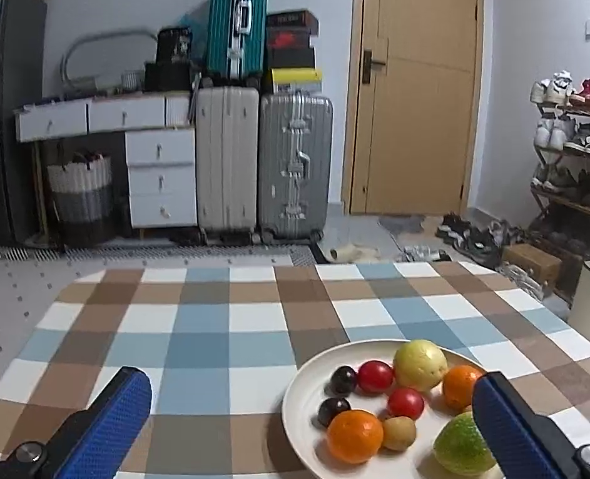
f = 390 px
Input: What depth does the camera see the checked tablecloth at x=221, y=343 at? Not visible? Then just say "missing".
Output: It's roughly 0.39m from the lens.
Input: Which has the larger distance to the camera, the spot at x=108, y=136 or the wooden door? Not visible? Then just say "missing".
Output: The wooden door is further away.
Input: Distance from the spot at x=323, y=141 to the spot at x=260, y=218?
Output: They're about 0.49m apart.
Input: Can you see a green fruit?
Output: yep
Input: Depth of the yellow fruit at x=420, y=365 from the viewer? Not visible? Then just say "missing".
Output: I'd estimate 0.30m.
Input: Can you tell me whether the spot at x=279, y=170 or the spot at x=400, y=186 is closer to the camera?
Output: It's the spot at x=279, y=170.
